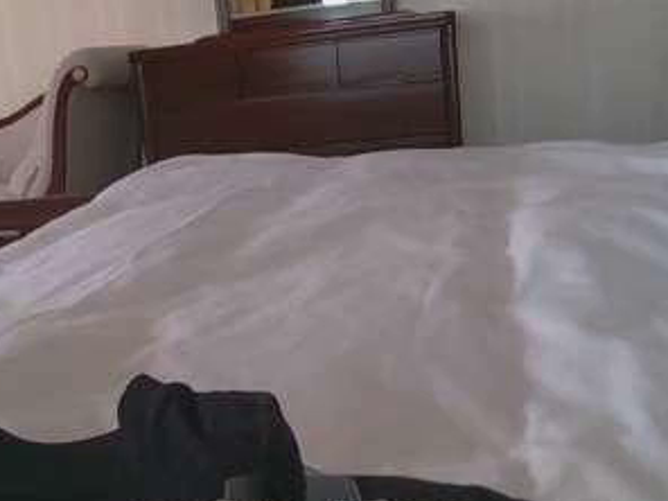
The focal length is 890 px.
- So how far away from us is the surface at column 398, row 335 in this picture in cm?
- 64.2cm
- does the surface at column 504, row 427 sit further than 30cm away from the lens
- Yes
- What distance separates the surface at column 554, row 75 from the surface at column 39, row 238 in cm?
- 264.6cm
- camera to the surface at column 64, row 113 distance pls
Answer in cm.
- 300.7cm
